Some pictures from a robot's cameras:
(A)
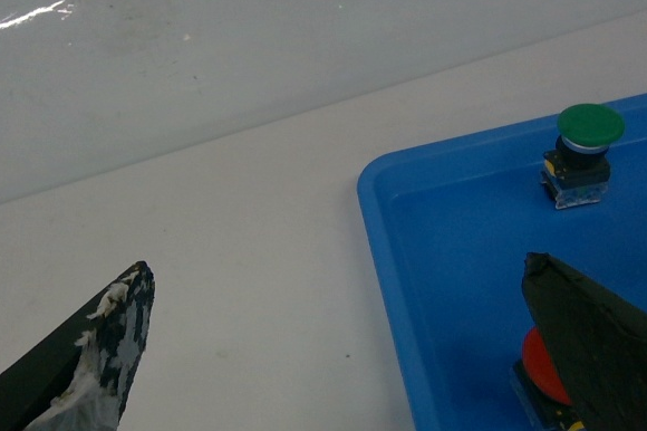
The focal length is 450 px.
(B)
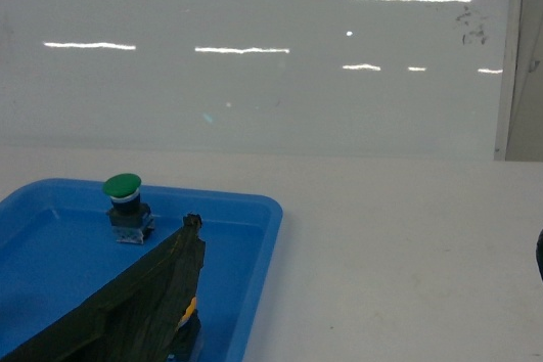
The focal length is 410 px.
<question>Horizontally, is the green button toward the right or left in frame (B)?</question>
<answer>left</answer>
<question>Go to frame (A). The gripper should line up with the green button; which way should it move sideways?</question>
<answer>right</answer>
